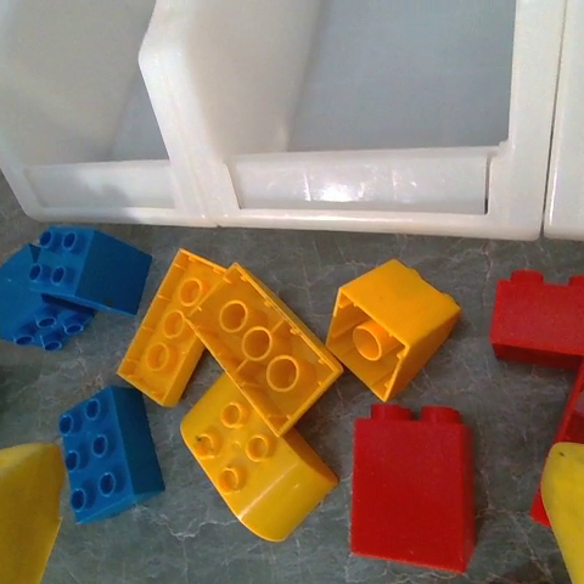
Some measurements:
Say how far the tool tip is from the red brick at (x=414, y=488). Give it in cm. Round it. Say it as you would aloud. Six centimetres.
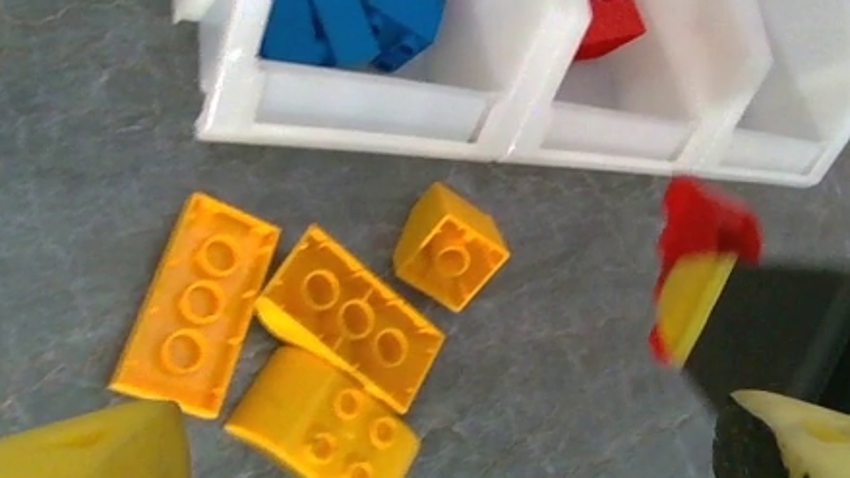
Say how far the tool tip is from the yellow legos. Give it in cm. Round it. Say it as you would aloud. Seventeen centimetres.
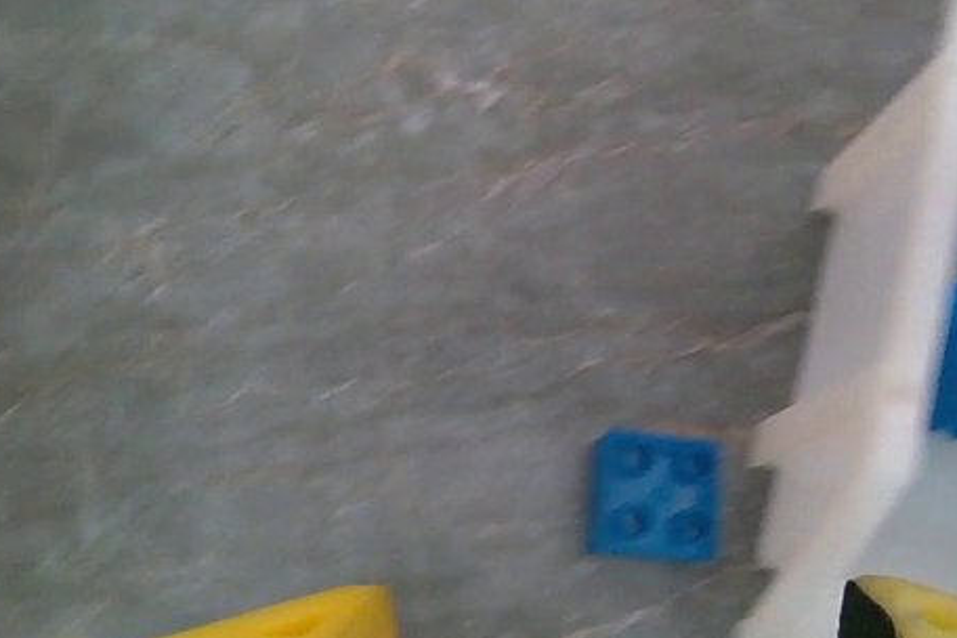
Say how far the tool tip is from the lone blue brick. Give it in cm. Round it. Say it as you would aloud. Twelve centimetres.
